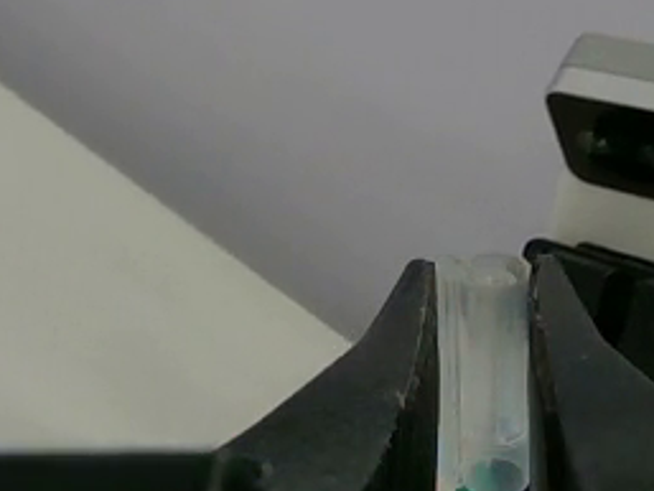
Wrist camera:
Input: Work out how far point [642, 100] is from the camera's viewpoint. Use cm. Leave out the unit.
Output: 23.9
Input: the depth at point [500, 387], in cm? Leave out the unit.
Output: 14.9
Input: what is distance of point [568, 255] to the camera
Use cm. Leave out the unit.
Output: 26.1
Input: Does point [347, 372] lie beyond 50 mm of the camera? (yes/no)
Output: yes
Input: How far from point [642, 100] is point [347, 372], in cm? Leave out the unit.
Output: 16.4
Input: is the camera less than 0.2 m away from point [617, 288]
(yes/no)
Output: no
